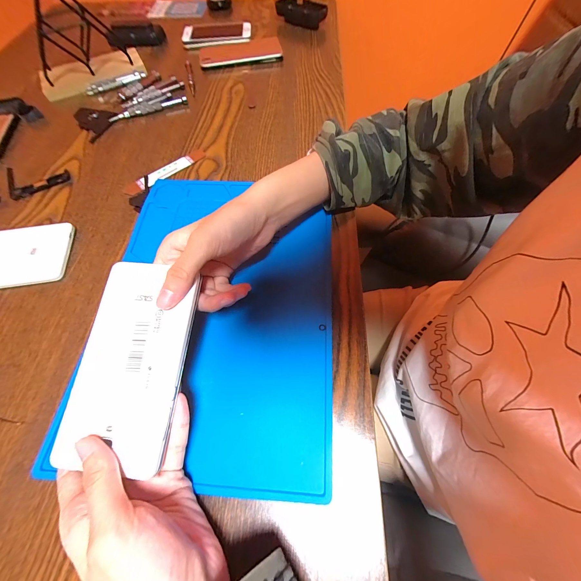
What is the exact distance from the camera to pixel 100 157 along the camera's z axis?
363mm

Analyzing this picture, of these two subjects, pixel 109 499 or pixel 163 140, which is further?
pixel 163 140

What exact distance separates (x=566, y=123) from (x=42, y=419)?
1.557ft

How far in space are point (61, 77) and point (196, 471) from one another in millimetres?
650

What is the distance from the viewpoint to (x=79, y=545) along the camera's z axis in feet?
0.438

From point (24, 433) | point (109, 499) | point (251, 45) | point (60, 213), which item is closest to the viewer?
point (109, 499)

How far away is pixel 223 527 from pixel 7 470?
0.577 ft

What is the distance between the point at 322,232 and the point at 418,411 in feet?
0.913

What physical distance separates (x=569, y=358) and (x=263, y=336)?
0.234 m

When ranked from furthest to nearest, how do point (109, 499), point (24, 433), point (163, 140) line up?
1. point (163, 140)
2. point (24, 433)
3. point (109, 499)

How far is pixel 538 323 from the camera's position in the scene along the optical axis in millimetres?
221

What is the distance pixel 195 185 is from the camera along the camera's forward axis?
12.96 inches

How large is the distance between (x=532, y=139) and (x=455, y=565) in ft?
1.590

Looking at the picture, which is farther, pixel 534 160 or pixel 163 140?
pixel 163 140

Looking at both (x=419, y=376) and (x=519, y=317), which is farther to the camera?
(x=419, y=376)

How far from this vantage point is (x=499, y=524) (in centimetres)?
22.3

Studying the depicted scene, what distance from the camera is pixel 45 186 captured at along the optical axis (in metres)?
0.337

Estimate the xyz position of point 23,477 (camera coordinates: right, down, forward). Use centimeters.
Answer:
(-20.6, 14.5, 19.6)

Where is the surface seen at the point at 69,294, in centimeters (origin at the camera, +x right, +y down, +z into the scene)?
(-23.1, 0.4, 26.5)

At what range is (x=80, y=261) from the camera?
285mm

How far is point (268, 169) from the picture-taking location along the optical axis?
34.4 cm

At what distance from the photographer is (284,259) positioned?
0.272 metres

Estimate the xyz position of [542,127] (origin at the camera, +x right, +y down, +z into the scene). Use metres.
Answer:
(0.199, -0.128, 0.200)
